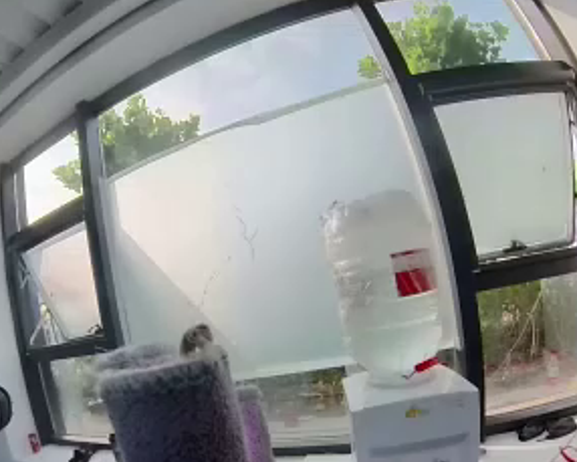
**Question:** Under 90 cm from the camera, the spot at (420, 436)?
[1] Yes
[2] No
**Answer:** 1

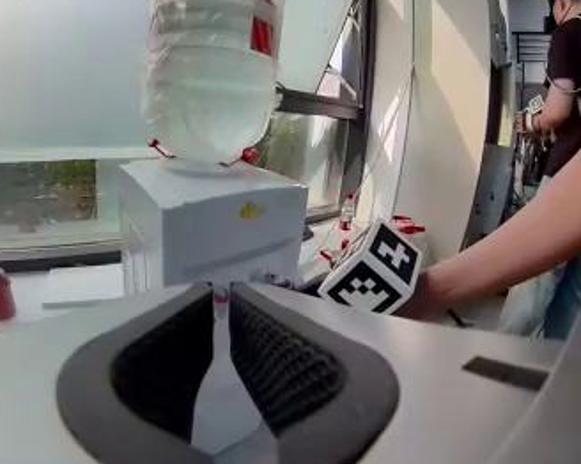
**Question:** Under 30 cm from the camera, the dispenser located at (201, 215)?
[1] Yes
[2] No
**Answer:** 2

